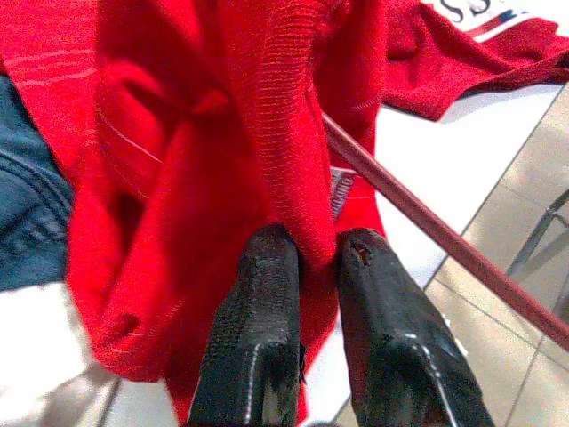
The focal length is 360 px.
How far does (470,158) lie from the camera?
11.43 inches

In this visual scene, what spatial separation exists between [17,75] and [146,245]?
0.418 ft

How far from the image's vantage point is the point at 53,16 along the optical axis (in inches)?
8.60

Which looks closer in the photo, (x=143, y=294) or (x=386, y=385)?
(x=386, y=385)

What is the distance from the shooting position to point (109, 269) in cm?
14.1

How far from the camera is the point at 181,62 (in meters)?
0.100

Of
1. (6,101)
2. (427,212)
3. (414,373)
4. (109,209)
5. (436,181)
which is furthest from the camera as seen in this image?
(436,181)

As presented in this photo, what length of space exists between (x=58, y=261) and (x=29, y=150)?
5.5cm

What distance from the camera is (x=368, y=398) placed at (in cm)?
6.3

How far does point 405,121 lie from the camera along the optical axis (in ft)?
1.038

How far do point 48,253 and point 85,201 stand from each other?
0.196ft

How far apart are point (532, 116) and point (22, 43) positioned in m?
0.400

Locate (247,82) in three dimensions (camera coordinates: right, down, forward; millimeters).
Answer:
(-8, -26, 71)

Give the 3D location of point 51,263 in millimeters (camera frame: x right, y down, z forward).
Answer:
(-117, 26, 179)

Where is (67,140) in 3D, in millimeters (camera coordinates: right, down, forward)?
(-102, -33, 167)

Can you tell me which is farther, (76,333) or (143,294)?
(76,333)

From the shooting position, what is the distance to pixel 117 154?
0.120m

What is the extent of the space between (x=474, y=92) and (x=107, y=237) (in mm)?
362

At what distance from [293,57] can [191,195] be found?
62 millimetres

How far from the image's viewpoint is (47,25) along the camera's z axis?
0.209 metres

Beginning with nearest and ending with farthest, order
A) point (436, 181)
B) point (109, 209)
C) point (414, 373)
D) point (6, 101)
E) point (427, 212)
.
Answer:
point (414, 373) → point (427, 212) → point (109, 209) → point (6, 101) → point (436, 181)

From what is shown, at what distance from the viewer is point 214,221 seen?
118 mm

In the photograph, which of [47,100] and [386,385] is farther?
[47,100]
